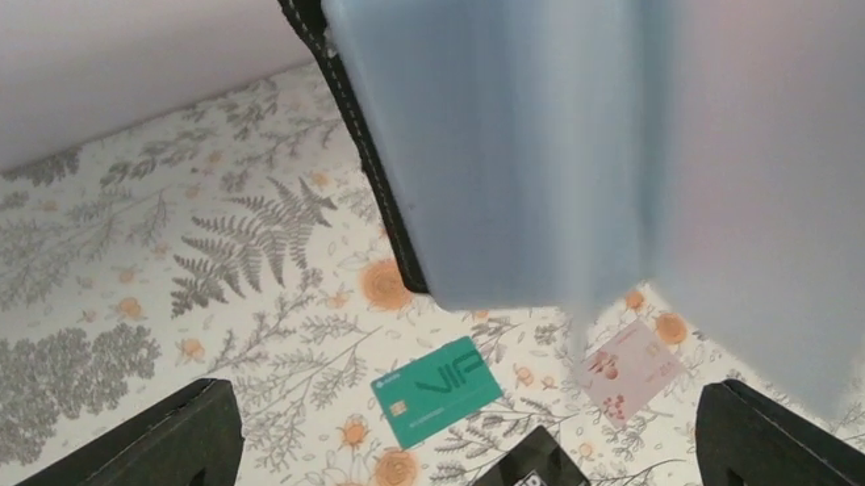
**A crop window starts centred on the image; to bring it closer to the thin card near (632, 365), should it slide left or right?**
right

**Hooking the thin card near (632, 365) and towing it rightward across the picture would take it which way, toward the centre or away from the centre?**
away from the centre

